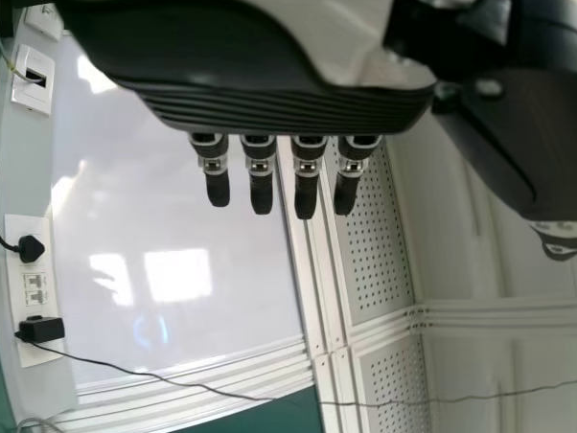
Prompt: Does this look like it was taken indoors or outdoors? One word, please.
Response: Indoors

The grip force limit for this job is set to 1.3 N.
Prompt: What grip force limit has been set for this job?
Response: 1.3 N

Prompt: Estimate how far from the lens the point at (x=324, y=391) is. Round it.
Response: Roughly 66 cm.

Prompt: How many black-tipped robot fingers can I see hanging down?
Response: There are four robot fingers hanging down.

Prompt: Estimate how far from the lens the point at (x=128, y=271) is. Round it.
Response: Roughly 53 cm.

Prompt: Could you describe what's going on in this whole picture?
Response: A dark robotic hand hangs into view from the top, with its fingers pointing down. Behind it is a shiny pale panel with bright reflections, framed by white trim, next to perforated panels and plain pale walls. Outlets with a plug and an adapter line the left side, and a thin dark cable runs across the lower part.

